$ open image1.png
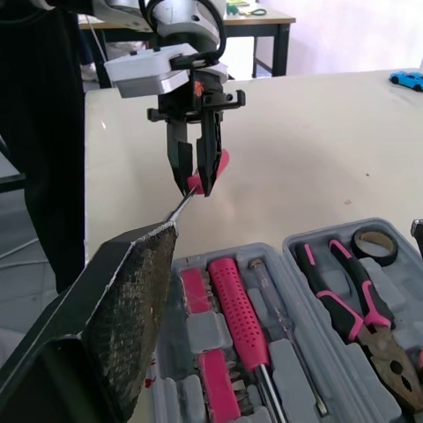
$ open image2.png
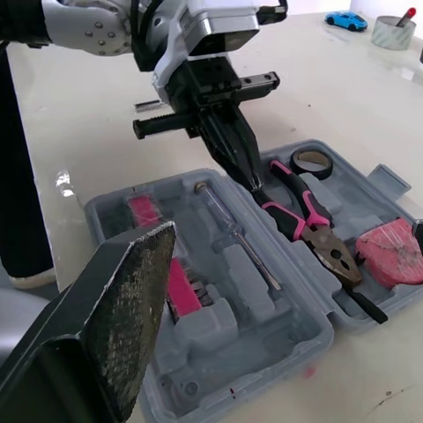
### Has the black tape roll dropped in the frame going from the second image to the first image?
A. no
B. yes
B. yes

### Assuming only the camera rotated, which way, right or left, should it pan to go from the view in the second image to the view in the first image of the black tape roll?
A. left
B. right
A. left

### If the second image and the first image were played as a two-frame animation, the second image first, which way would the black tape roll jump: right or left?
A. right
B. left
A. right

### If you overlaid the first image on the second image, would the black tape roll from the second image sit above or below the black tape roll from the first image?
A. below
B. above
B. above

